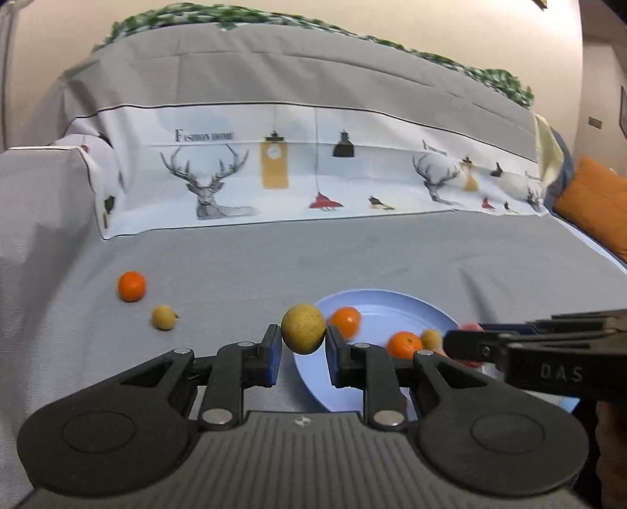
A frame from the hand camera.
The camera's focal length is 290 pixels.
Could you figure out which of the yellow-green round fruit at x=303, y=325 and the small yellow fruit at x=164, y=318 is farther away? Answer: small yellow fruit
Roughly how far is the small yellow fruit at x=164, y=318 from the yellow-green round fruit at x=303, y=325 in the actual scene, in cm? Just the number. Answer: 20.1
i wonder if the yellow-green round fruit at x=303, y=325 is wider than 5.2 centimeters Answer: No.
